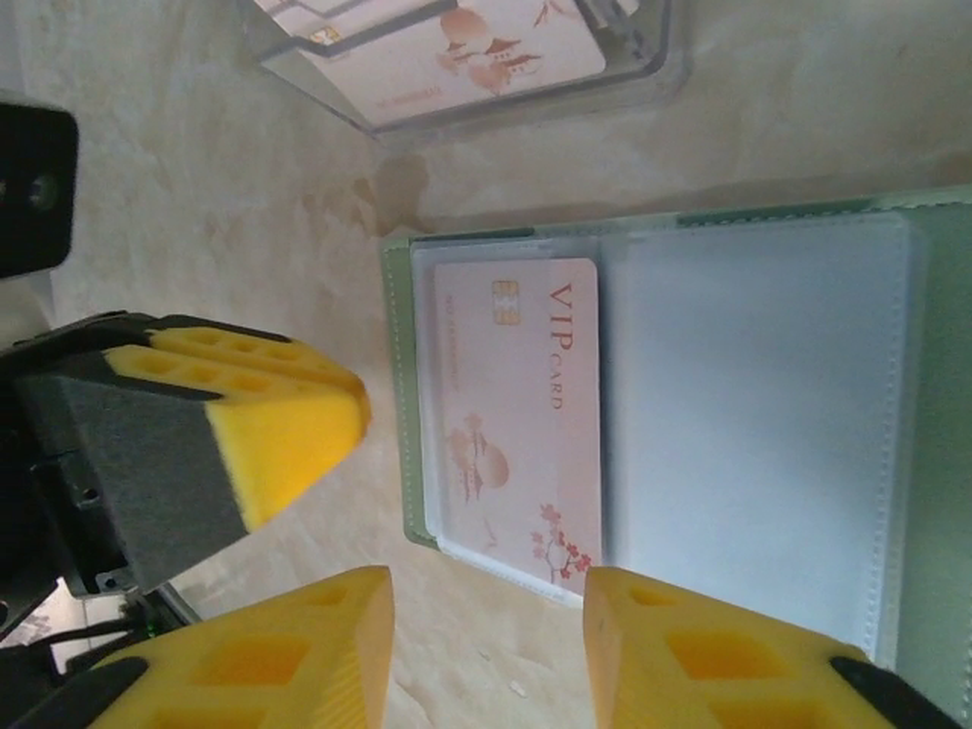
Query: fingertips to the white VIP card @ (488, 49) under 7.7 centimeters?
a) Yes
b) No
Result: b) No
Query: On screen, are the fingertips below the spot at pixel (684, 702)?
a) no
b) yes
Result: a) no
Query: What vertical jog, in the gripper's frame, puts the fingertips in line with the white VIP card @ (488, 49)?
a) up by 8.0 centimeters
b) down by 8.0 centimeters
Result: a) up by 8.0 centimeters
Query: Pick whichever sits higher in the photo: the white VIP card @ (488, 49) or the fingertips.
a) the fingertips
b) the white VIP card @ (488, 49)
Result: b) the white VIP card @ (488, 49)
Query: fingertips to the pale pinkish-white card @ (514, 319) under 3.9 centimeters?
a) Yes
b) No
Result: b) No
